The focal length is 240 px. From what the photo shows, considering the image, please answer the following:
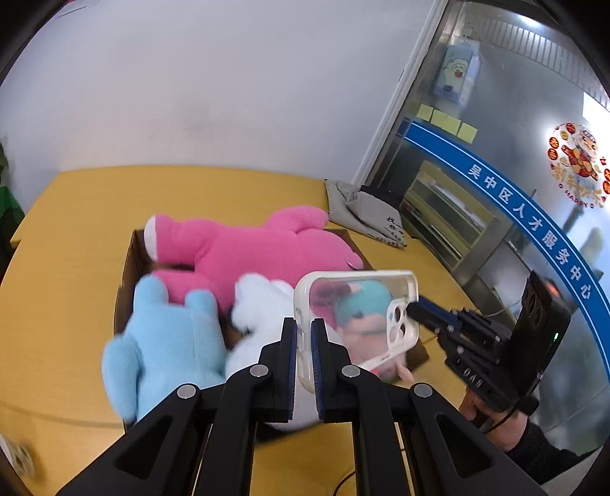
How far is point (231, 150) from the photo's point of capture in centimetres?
76.9

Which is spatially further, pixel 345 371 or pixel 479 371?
pixel 479 371

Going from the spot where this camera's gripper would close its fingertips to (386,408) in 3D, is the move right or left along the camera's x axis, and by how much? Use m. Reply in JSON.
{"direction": "right", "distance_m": 0.026}

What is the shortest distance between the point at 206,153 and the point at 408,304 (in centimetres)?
81.8

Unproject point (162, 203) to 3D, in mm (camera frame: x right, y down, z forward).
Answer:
(-365, -161, 528)

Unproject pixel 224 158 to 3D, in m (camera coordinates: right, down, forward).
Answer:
(-0.287, -0.391, 0.779)

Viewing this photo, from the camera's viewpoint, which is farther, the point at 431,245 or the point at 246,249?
the point at 431,245

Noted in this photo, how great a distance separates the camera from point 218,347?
0.226m

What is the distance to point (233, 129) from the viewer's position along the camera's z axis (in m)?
0.714

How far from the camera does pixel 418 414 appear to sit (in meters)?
0.056

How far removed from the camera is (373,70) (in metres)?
0.710

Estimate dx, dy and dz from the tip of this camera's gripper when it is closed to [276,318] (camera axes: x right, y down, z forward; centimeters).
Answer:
(-2.8, 2.5, 12.3)

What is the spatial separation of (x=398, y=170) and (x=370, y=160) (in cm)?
15.1

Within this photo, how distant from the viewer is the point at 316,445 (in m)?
0.255

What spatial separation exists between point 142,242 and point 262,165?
2.136 feet

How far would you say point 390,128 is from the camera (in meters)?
0.952

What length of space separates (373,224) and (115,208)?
31.72 inches

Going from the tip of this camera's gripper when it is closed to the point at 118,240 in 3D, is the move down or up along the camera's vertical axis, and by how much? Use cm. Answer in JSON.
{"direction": "up", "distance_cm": 8.5}

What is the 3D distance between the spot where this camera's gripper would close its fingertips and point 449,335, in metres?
0.150

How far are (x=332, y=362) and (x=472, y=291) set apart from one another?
0.989m

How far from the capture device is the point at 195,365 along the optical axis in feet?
0.622

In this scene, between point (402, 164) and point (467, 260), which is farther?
point (402, 164)

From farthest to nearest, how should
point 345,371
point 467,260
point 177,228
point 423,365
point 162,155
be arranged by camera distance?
point 467,260, point 162,155, point 423,365, point 177,228, point 345,371

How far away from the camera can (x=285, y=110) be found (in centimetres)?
73.8

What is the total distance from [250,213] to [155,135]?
45.8 cm

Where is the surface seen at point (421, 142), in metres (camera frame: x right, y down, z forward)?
(0.564, -0.572, 0.900)

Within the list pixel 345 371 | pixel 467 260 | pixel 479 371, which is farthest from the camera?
pixel 467 260
